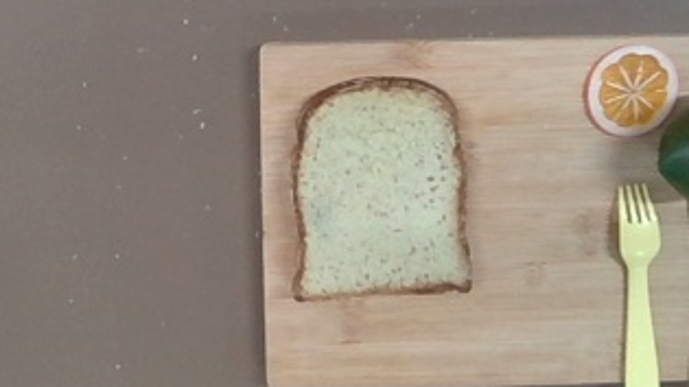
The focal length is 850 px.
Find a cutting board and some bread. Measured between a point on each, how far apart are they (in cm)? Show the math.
Cutting board: at (541, 318), depth ≈ 56.7 cm
Bread: at (379, 160), depth ≈ 54.4 cm
Gap in the image plane ≈ 15.5 cm
Depth gap = 56.7 - 54.4 = 2.3 cm
Distance = √(gap in the image plane² + depth gap²) = √(15.5² + 2.3²) = 15.7 cm
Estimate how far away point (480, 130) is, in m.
0.54
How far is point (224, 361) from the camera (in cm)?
59.4
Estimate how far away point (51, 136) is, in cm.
56.0
